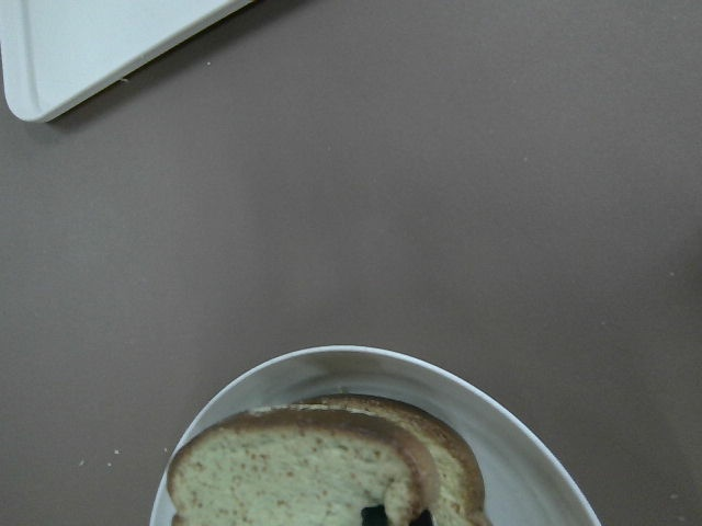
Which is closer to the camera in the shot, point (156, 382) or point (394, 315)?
point (394, 315)

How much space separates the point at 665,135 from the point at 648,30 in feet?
0.144

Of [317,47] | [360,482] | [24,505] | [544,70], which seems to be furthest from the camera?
[24,505]

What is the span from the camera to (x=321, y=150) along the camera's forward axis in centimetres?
25.2

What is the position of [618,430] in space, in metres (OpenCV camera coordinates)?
(0.099, 0.063, 0.190)

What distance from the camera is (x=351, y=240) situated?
241 mm

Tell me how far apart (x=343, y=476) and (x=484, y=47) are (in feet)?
0.611

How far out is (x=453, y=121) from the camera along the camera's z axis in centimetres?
22.7

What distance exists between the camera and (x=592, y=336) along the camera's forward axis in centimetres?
19.6

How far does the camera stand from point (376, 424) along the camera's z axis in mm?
163

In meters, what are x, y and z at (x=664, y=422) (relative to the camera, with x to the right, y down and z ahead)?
(0.113, 0.059, 0.184)

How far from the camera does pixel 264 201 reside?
263mm

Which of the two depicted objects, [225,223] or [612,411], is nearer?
[612,411]

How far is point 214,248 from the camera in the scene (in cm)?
27.2

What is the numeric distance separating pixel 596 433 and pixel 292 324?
139mm

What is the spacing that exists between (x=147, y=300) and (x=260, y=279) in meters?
0.076

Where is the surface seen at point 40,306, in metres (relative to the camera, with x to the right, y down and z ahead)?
(-0.199, 0.029, 0.322)

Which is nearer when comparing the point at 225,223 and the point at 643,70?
the point at 643,70

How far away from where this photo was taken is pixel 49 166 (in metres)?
0.333

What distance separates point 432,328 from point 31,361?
0.260 meters

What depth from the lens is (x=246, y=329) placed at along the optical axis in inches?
10.19

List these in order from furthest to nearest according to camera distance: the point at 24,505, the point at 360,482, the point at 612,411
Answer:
the point at 24,505 > the point at 612,411 > the point at 360,482
